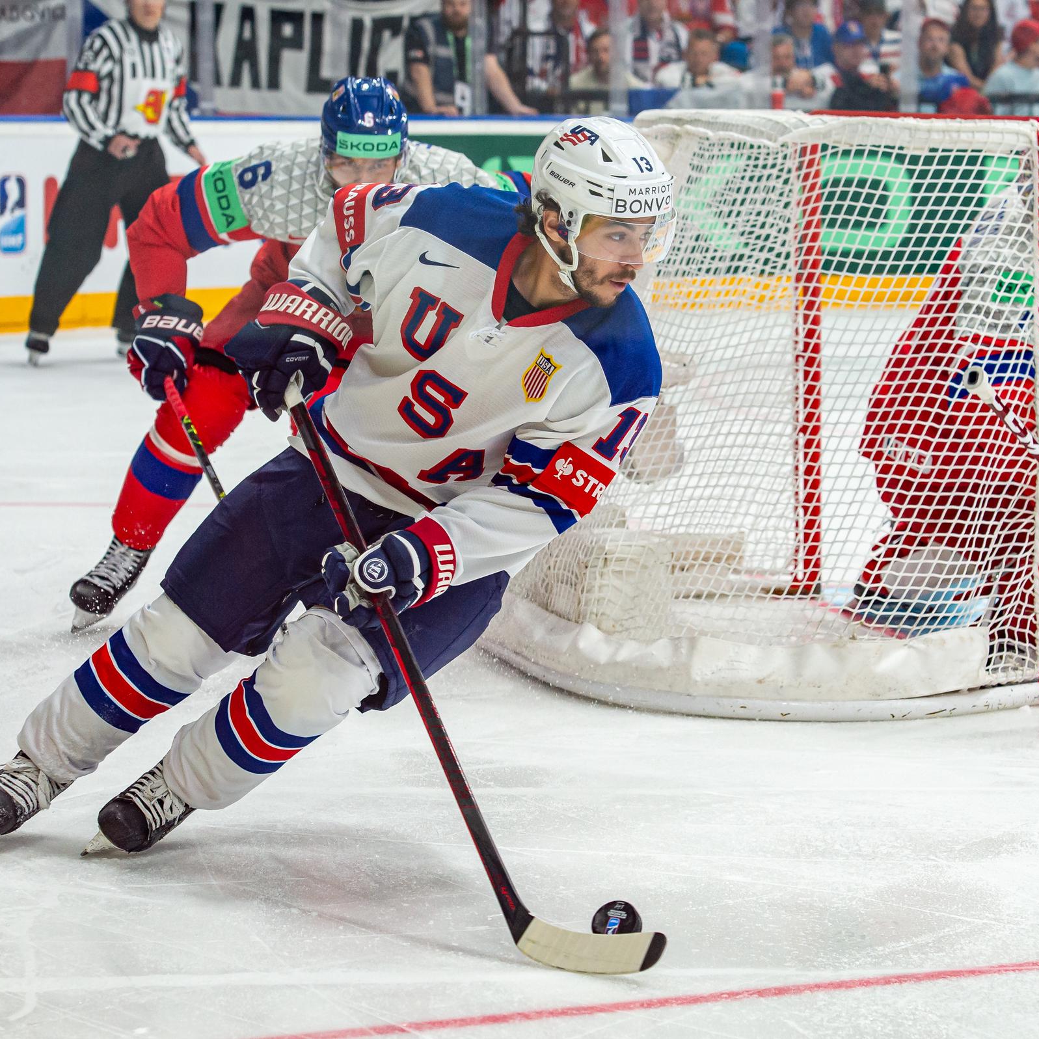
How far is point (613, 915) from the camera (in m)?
4.609
